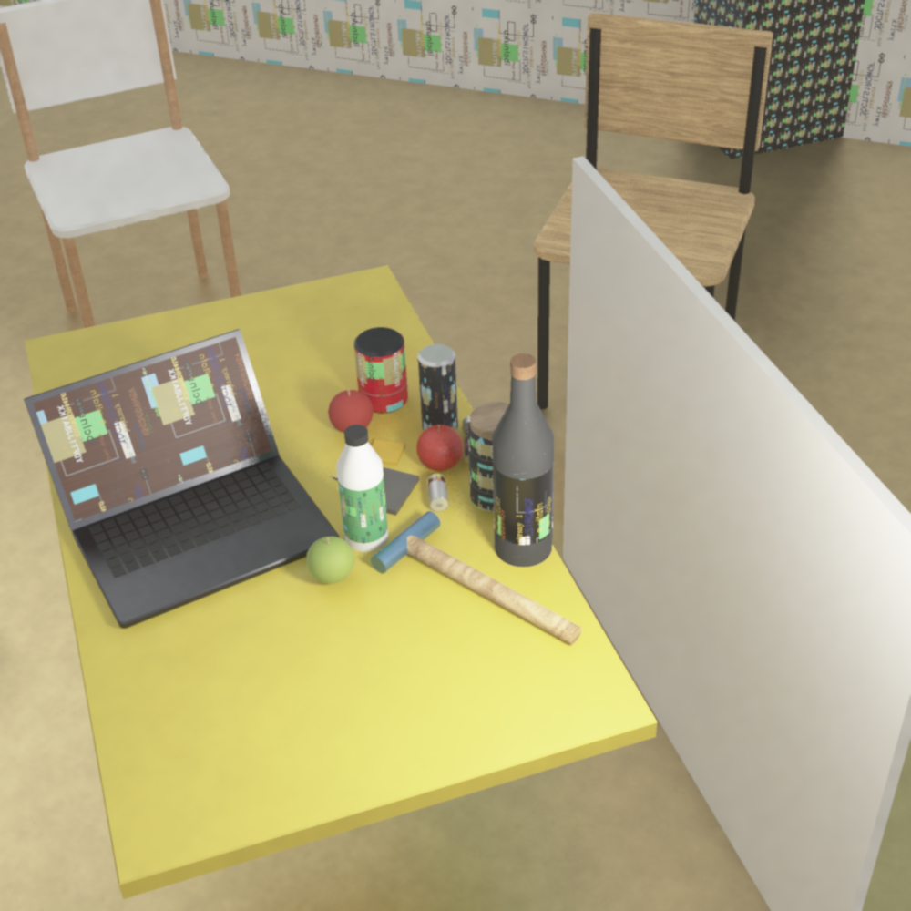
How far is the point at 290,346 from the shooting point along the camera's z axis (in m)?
2.165

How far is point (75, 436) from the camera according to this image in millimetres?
1816

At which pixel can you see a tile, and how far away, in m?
[388, 451], 1.944 m

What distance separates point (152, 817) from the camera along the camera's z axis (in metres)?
1.480

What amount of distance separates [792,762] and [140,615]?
1.014 m

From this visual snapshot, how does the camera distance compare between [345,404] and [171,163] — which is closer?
[345,404]

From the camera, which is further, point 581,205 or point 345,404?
point 581,205

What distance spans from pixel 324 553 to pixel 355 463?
0.121 meters

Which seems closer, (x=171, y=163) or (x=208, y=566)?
(x=208, y=566)

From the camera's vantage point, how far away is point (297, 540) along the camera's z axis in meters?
1.796

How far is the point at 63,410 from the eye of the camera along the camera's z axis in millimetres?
1806

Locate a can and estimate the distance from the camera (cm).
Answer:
[382, 368], 196.6 cm

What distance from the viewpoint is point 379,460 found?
1.733 m

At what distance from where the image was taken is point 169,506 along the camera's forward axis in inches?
73.10

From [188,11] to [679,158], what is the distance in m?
1.958

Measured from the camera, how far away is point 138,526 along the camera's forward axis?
1827mm

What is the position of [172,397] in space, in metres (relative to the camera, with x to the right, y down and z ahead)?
(-0.388, -0.079, 1.865)

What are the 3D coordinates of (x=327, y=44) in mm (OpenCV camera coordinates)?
(-462, -1485, 4909)

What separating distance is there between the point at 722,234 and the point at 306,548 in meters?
1.667
